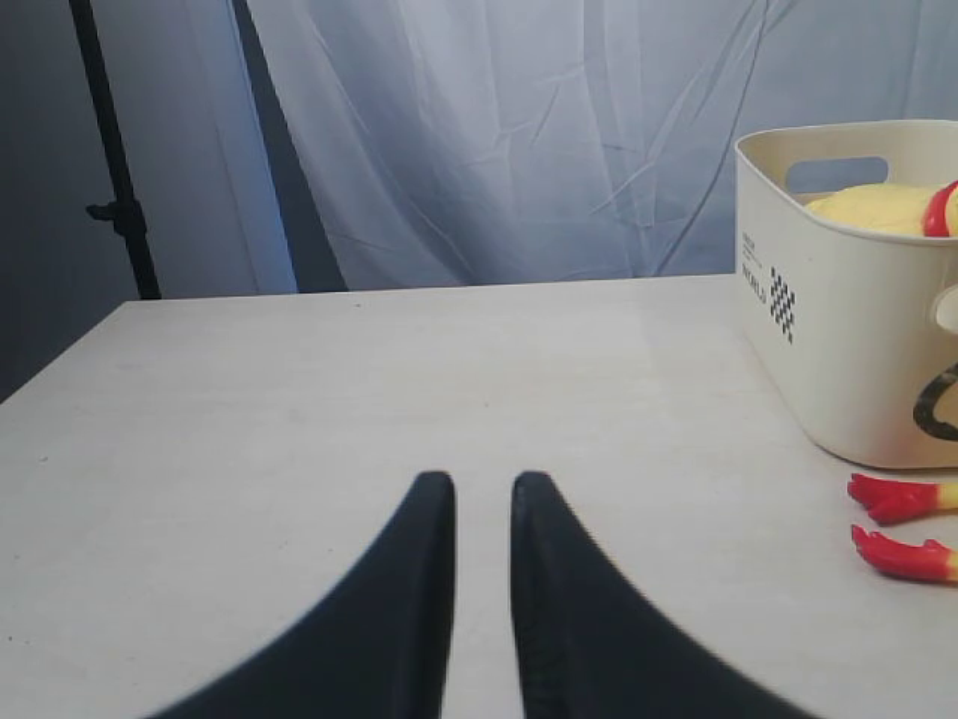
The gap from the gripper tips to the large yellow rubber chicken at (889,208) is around 38.2 centimeters.
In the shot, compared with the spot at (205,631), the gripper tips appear higher.
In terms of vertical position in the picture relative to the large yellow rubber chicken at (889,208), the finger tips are further down.
